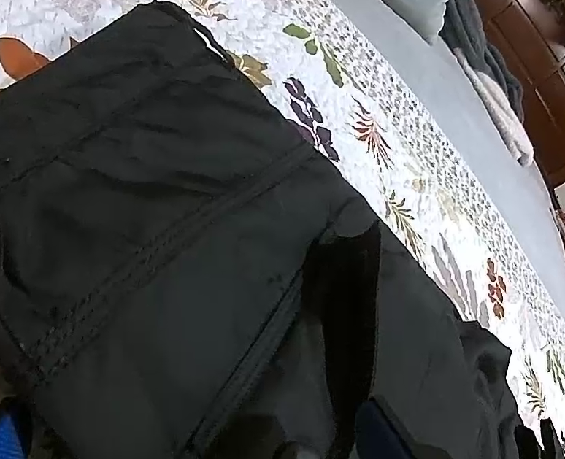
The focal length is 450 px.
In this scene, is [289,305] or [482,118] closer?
[289,305]

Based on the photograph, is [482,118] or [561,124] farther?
[561,124]

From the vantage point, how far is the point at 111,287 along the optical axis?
0.107 metres

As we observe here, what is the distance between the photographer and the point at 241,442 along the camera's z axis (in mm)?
118

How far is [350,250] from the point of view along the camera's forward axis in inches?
6.98

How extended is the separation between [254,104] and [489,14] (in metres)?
1.840

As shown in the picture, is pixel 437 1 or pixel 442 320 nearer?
pixel 442 320

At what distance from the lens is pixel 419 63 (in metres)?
0.874

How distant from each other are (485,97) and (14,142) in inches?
55.44

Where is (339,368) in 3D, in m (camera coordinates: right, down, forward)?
(0.021, 0.048, 0.154)

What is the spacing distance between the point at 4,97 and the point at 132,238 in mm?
65

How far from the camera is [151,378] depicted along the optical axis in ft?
0.346

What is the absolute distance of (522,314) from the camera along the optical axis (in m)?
0.604

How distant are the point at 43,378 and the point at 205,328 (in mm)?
51

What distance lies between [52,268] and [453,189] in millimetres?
610

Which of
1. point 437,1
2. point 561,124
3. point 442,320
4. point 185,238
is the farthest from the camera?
point 561,124

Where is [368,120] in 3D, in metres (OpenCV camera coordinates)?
(0.099, -0.122, 0.491)

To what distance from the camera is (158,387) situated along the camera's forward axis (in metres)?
0.106

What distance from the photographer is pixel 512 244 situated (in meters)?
0.742

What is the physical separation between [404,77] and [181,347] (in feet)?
2.307

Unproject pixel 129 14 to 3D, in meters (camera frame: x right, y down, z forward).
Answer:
(-0.061, -0.096, 0.172)

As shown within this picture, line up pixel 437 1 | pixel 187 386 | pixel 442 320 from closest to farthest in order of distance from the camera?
pixel 187 386 → pixel 442 320 → pixel 437 1

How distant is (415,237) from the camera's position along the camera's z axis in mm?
431
